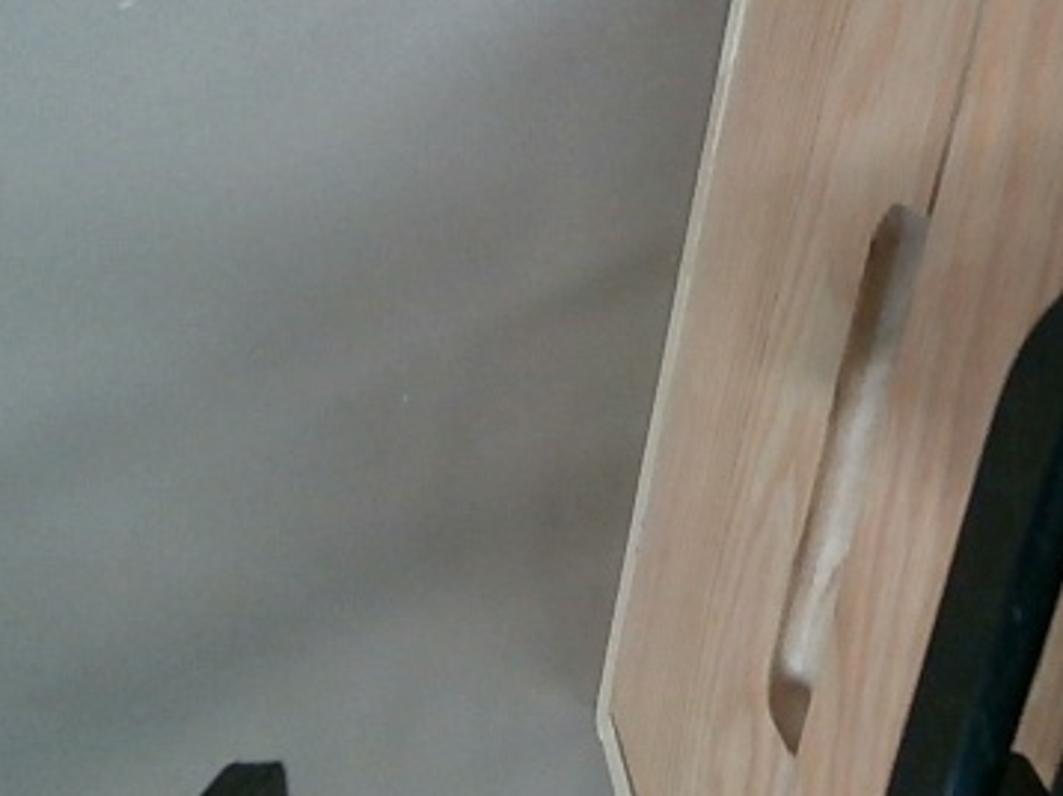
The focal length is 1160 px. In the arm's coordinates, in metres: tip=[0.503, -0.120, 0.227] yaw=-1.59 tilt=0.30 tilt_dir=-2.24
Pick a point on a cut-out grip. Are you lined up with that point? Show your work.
Cut-out grip: pixel (841, 482)
Going straight down, the gripper lands at: (493, 287)
Error right in the image ≈ 0.059 m
Error up in the image ≈ -0.003 m
Image right, in the arm's axes = (cos(yaw), sin(yaw)) = (cos(-1.59), sin(-1.59)) = (-0.019, -1.000)
Image up, in the arm's axes = (-sin(yaw), cos(yaw)) = (1.000, -0.019)
Move = error right × image right + error up × image up = 0.059 × (-0.019, -1.000) + (-0.003) × (1.000, -0.019) = (-0.004, -0.059) m
Goal = tip + move = (0.503, -0.120) + (-0.004, -0.059) = (0.499, -0.179) m
Length of the move = √((-0.004)² + (-0.059)²) = 0.059 m
Lined up (within 0.02 m)? 0.059 ≥ 0.02, so no
